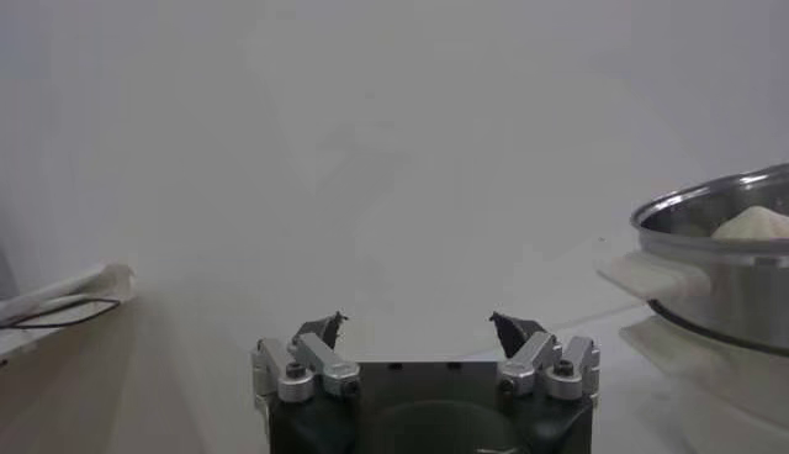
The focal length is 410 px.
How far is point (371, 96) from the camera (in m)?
0.622
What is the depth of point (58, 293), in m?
0.576
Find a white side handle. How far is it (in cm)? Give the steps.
Location: (654, 278)
Edge pixels: (604, 265), (708, 294)
Apparent span = √((708 − 604)² + (294 − 265)²) = 108 px
Physical span ≈ 8.1 cm
Depth = focal length × physical span ÷ apparent span = 410 × 8.1 ÷ 108 = 30.8 cm
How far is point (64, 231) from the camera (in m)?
0.633
